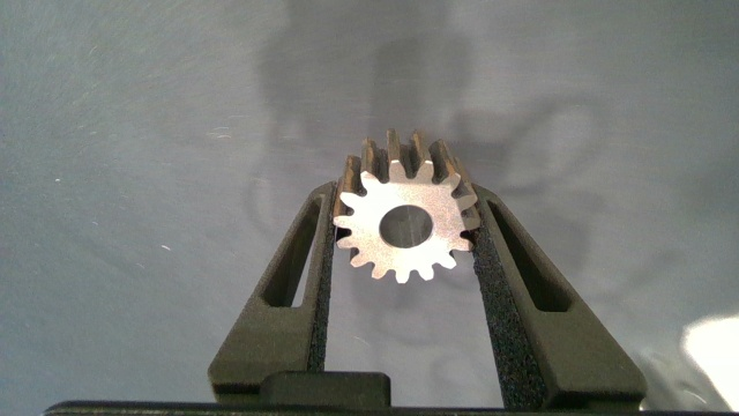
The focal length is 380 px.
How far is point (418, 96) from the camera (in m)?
0.15
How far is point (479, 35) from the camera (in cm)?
14.1
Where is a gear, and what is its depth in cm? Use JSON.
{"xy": [404, 209], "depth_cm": 10.9}
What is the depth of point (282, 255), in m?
0.09
